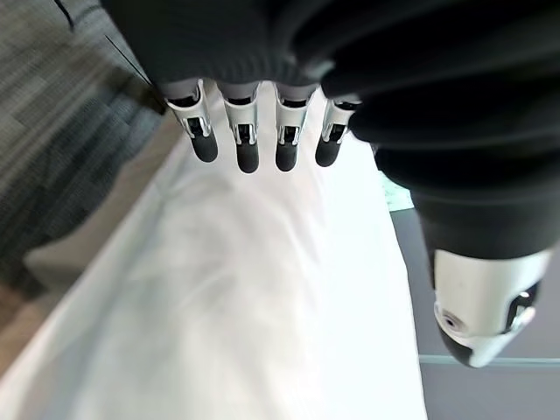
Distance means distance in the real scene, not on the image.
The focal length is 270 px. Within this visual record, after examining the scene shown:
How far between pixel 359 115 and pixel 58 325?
21.3 cm

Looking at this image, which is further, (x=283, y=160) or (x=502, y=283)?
(x=283, y=160)

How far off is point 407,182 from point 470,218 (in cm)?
1.8

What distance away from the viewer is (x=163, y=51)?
6.6cm

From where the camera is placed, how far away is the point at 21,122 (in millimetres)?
666

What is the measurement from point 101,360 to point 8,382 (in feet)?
0.15

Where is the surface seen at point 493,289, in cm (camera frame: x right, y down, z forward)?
(6.1, 1.9, 8.1)

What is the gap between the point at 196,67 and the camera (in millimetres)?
70

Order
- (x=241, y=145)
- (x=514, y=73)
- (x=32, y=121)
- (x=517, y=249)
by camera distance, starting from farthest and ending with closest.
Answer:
(x=32, y=121) → (x=241, y=145) → (x=517, y=249) → (x=514, y=73)

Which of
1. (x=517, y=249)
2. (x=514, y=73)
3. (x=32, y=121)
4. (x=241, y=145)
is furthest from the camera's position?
(x=32, y=121)

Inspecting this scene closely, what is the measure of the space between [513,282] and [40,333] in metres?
0.24

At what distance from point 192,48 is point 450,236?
3.20 inches

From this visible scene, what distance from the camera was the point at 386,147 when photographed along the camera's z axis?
7.0cm

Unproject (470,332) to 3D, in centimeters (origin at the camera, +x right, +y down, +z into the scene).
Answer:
(6.5, 3.8, 9.7)

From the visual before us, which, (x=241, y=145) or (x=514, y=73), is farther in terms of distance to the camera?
(x=241, y=145)

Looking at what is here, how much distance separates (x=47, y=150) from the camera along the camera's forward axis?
70.5 cm

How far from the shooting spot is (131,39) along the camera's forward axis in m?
0.06

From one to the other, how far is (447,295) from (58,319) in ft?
0.73

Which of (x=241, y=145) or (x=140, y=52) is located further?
(x=241, y=145)

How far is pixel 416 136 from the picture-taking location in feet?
0.20

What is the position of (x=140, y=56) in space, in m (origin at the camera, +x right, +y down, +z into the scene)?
(-0.036, -0.042, 0.069)

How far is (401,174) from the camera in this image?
73 millimetres

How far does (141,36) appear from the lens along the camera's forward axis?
6.3cm
